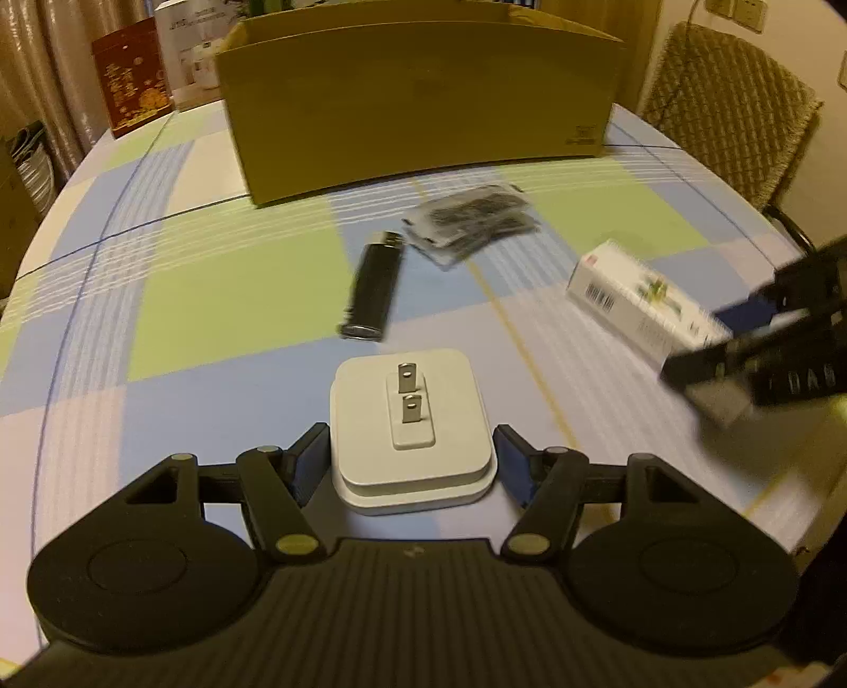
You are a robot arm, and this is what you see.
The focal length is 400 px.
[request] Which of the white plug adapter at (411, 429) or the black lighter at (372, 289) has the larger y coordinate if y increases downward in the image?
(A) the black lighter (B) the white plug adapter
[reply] B
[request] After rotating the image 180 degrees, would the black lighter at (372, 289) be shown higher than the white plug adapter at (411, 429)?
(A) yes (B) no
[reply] B
